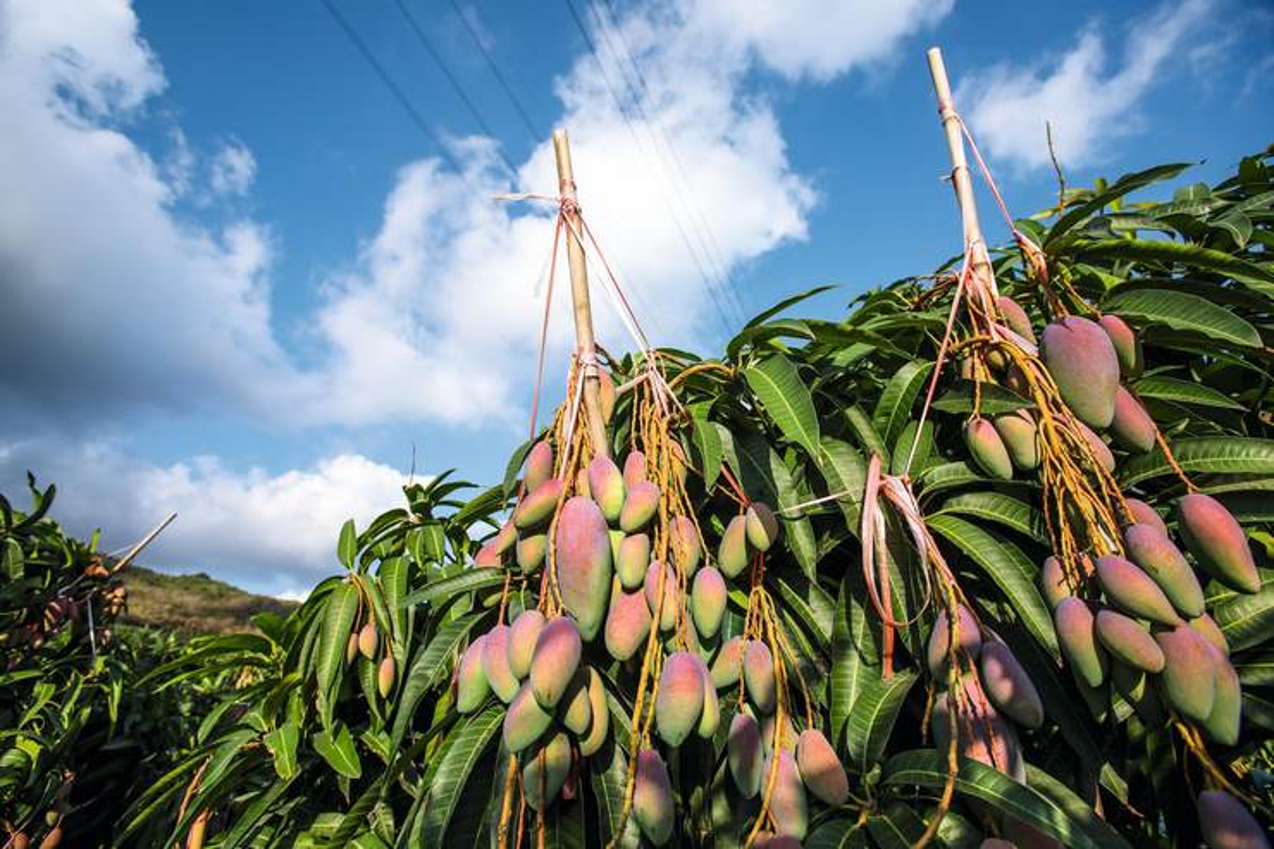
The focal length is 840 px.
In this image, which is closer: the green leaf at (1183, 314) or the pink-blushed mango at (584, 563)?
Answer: The pink-blushed mango
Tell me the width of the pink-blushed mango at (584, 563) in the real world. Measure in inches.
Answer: 2.1 in
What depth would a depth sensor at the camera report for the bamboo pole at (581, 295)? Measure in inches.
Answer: 36.6 in
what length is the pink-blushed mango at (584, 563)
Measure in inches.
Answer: 5.3 in
